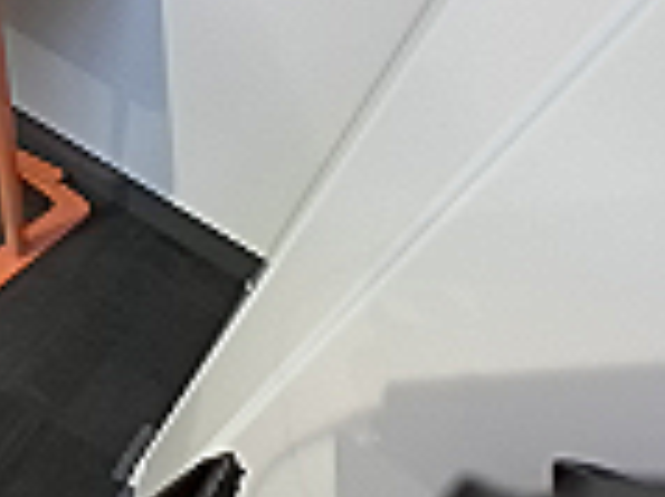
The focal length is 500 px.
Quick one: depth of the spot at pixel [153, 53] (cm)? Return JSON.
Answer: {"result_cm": 91.8}
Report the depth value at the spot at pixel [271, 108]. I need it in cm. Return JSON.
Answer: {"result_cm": 93.7}
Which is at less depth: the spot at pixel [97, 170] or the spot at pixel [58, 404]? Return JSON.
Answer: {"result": "spot at pixel [58, 404]"}
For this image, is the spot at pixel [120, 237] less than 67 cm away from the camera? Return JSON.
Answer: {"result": false}
